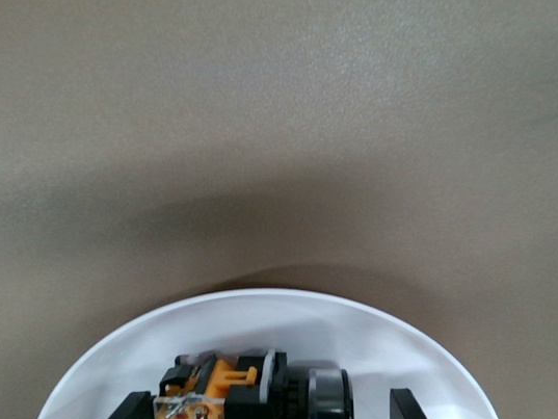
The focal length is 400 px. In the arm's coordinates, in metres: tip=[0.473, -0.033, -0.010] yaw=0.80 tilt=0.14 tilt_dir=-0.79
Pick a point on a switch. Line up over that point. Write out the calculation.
Switch: pixel (259, 415)
Going straight down, the gripper lands at: (270, 396)
Offset right in the picture: about -0.002 m
Offset up in the picture: about 0.013 m (measured in the arm's xy plane; from this camera angle, the point appears below the landing spot)
Picture right, in the arm's axes = (cos(yaw), sin(yaw)) = (cos(0.80), sin(0.80)) = (0.697, 0.717)
Picture up, in the arm's axes = (-sin(yaw), cos(yaw)) = (-0.717, 0.697)
Move = offset right * picture right + offset up * picture up = -0.002 * (0.697, 0.717) + 0.013 * (-0.717, 0.697) = (-0.011, 0.008) m
Goal = tip + move = (0.473, -0.033) + (-0.011, 0.008) = (0.462, -0.025) m
Length of the move = sqrt((-0.011)^2 + 0.008^2) = 0.014 m
Already lined up (within 0.02 m)? 0.014 < 0.02, so yes
